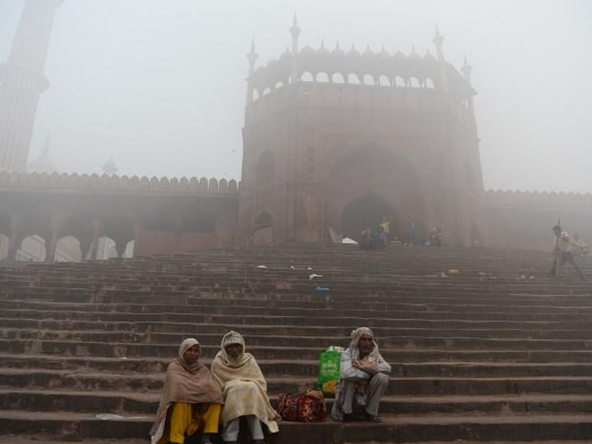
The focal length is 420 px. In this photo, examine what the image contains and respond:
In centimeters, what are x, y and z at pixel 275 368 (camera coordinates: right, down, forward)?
(-21, 148, 427)

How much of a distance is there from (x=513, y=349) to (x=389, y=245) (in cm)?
725

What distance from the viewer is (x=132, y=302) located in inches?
238

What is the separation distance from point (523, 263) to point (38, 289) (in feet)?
32.2

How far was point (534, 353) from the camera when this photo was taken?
4.65 meters

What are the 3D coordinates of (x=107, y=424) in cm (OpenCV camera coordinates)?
(-144, 155, 326)

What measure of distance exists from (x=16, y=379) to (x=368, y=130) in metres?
14.6

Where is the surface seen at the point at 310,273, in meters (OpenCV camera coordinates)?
(0.29, 1.01, 8.19)

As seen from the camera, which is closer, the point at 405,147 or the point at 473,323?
the point at 473,323

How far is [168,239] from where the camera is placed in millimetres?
16318

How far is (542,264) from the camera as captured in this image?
9.69 metres

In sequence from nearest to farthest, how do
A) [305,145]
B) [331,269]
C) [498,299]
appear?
[498,299], [331,269], [305,145]

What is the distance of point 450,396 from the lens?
3878 millimetres

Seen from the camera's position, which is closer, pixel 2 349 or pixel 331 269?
pixel 2 349

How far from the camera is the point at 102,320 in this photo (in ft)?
17.9

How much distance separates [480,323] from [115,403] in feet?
14.6

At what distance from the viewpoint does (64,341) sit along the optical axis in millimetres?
4759

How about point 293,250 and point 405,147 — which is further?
point 405,147

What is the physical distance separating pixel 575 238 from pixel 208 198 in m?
12.5

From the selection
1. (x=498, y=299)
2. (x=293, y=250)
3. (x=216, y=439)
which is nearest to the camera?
(x=216, y=439)

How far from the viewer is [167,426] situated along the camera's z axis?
301 cm

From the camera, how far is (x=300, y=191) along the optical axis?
1551 centimetres

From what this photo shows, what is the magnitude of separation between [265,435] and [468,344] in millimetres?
2926
